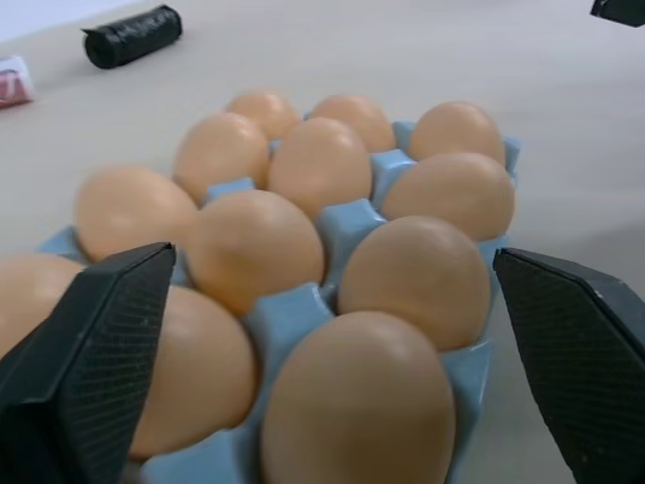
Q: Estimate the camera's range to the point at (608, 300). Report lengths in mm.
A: 71 mm
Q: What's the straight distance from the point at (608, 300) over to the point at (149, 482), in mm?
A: 91 mm
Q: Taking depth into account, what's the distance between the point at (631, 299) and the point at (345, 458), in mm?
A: 56 mm
